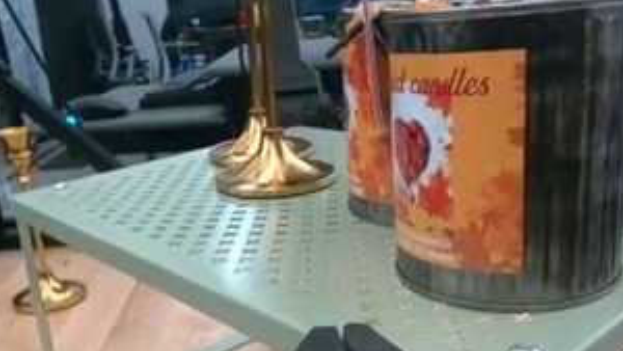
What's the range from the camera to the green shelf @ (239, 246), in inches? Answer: 10.7 in.
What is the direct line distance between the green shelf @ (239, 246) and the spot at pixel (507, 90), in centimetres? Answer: 13.6 cm.
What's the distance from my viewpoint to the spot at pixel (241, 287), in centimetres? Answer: 22.6 cm.
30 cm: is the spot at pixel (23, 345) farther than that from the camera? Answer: Yep.
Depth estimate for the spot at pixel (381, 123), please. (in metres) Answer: 0.276 m.
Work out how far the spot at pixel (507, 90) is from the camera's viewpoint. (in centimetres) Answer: 17.0 cm.
